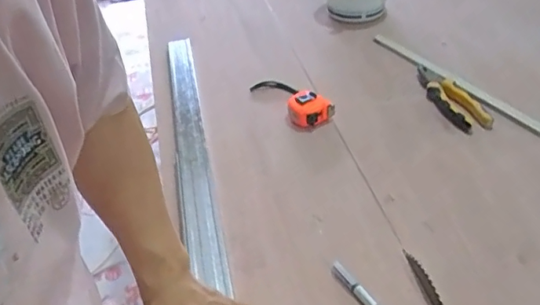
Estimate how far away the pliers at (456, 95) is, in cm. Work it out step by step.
Edge pixels: (417, 68), (491, 129)
Physical span across the view: about 17.5 cm
Span in the image = sqrt((491 - 417)^2 + (129 - 68)^2) = 96 px
Focal length: about 490 px
Depth = focal length * physical span / span in the image = 490 * 17.5 / 96 = 89.3 cm
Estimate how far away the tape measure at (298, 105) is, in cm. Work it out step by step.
Edge pixels: (263, 81), (326, 122)
Physical span across the view: about 14.2 cm
Span in the image = sqrt((326 - 263)^2 + (122 - 81)^2) = 75 px
Depth = focal length * physical span / span in the image = 490 * 14.2 / 75 = 92.8 cm
